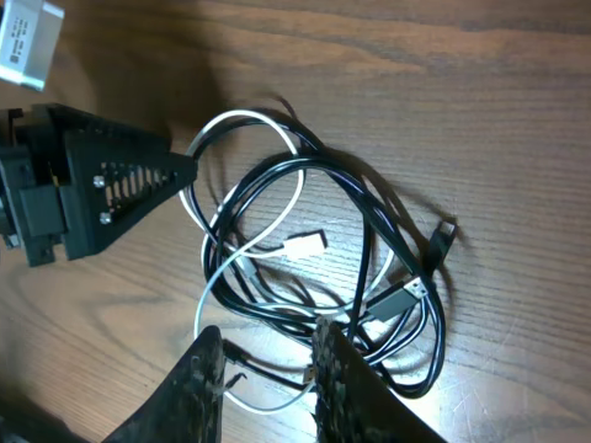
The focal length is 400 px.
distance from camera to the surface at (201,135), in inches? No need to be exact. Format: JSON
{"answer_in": 11}
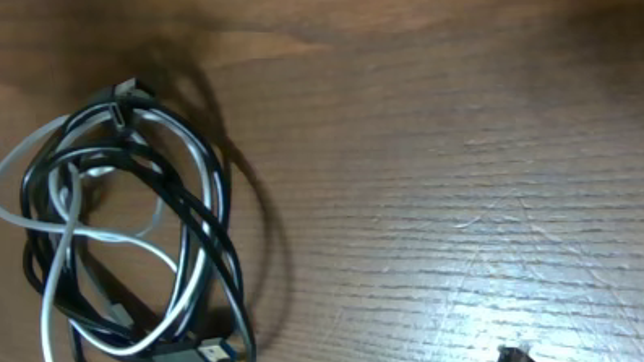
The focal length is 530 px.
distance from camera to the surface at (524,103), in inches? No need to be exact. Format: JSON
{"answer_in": 6}
